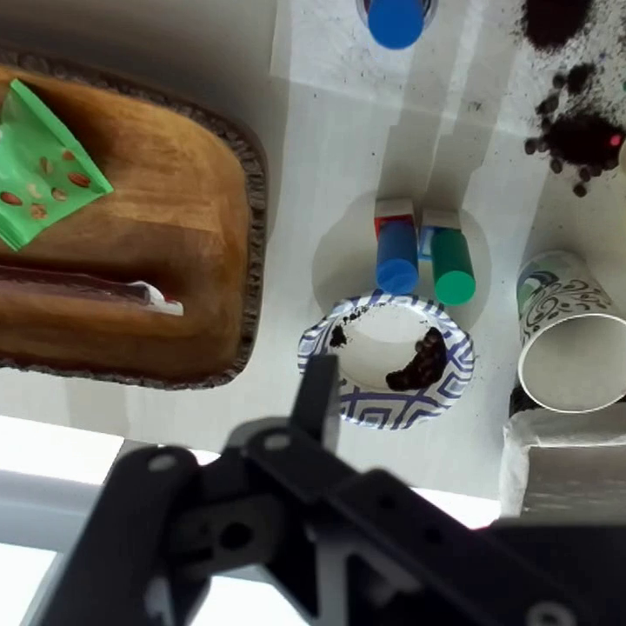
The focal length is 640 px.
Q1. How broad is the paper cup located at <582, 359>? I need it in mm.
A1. Just about 81 millimeters.

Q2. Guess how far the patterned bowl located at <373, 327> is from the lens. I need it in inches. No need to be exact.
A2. Roughly 22 inches.

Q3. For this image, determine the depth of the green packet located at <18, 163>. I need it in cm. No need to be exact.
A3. I'd say 45 centimeters.

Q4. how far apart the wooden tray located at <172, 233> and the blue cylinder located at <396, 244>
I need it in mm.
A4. About 185 millimeters apart.

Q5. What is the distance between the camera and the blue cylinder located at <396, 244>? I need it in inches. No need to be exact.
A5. I'd say 17 inches.

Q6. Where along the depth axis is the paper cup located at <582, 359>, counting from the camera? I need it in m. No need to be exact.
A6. The camera is 0.47 meters from the paper cup located at <582, 359>.

